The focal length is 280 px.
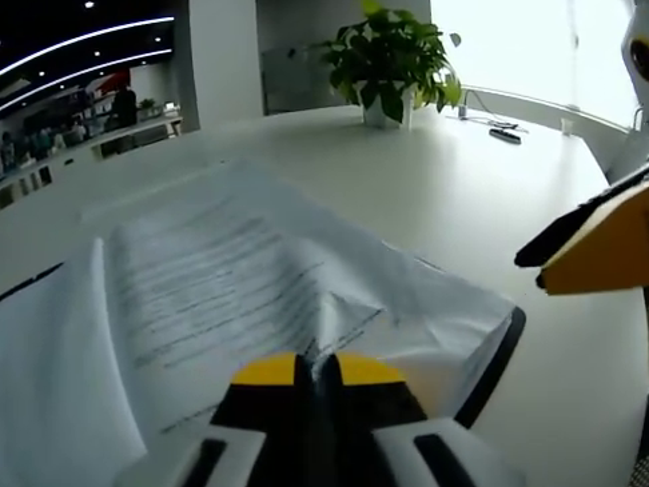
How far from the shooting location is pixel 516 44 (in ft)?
4.24

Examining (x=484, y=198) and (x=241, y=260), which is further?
(x=484, y=198)

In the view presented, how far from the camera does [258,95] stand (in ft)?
8.59

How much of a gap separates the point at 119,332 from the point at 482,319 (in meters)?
0.20

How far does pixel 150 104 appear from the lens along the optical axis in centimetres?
375.5

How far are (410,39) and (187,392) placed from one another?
76.4 centimetres

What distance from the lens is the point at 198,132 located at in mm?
846

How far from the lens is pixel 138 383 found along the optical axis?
4.01 inches

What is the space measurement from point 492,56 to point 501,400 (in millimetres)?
2336

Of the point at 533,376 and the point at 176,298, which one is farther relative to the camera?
the point at 176,298

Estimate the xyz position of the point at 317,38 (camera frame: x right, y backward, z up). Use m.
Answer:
(-0.064, -2.487, 2.251)

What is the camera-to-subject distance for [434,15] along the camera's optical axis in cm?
160.1

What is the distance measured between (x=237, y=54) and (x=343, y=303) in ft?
9.71

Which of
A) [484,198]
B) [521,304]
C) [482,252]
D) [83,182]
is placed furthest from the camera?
[83,182]

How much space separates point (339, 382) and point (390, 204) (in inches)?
8.62

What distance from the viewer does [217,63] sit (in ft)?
7.06

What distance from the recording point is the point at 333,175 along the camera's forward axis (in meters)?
0.36

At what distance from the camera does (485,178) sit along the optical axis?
35.0 cm

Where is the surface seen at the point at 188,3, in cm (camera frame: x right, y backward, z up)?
(-125.3, -165.5, 222.5)

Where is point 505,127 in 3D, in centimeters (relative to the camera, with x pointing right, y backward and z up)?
(68.4, -82.8, 42.3)

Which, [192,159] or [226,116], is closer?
[192,159]

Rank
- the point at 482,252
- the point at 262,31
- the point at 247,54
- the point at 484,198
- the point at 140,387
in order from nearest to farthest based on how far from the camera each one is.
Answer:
1. the point at 140,387
2. the point at 482,252
3. the point at 484,198
4. the point at 247,54
5. the point at 262,31
